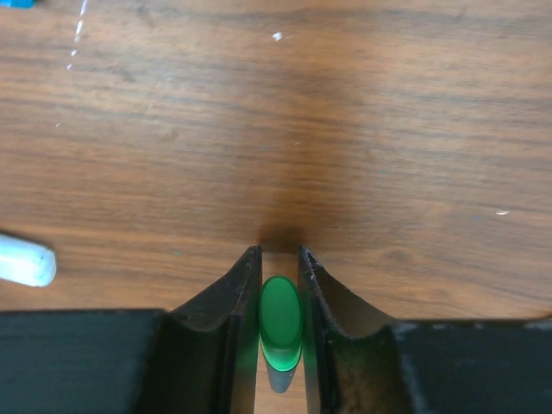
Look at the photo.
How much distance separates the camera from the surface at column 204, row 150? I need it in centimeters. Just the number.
12.7
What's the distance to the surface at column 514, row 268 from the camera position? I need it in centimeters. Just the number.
14.7
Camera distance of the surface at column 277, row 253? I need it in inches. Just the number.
6.1
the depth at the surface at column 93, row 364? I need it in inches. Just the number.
1.2
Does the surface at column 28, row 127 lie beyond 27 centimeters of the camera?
No.
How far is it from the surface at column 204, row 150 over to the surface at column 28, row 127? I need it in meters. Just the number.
0.069
